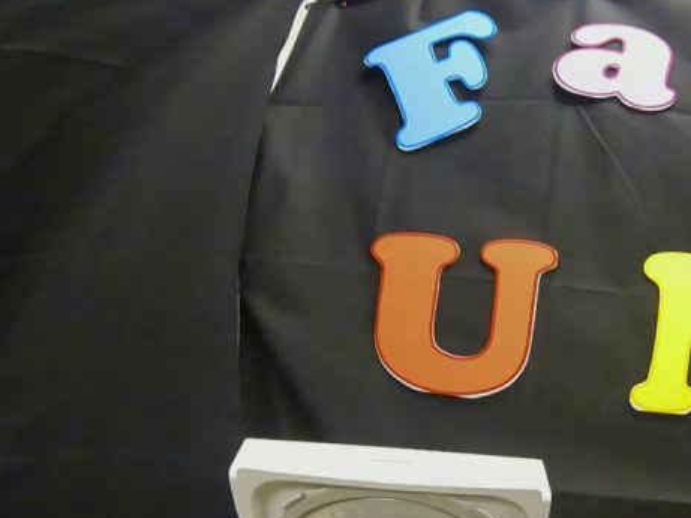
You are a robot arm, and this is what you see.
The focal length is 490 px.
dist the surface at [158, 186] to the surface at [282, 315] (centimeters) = 34.7
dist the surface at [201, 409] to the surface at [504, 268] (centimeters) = 57.7
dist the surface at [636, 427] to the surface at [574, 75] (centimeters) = 68.9
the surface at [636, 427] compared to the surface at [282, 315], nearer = surface at [636, 427]
